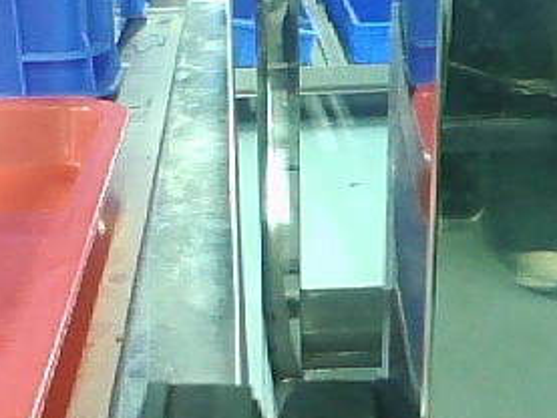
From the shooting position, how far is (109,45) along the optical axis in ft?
1.899

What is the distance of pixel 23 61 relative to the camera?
1.812ft

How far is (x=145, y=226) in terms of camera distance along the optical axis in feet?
1.282

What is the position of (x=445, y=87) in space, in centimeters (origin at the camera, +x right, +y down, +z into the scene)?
(2.9, -2.1, 17.2)

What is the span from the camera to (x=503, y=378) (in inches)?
7.57

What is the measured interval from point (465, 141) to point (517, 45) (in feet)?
0.062

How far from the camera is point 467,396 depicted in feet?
0.639

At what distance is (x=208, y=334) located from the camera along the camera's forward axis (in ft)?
1.055

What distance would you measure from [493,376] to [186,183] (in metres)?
0.257

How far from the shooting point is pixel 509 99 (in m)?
0.171

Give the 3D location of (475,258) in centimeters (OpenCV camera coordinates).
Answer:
(3.6, 0.9, 18.1)

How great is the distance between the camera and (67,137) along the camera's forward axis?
479 mm

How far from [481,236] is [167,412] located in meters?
0.090

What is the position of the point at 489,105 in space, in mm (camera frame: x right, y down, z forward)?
(36, -18, 172)

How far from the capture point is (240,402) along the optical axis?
10.6 cm

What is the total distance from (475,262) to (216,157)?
295 mm

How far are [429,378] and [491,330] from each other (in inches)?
0.66
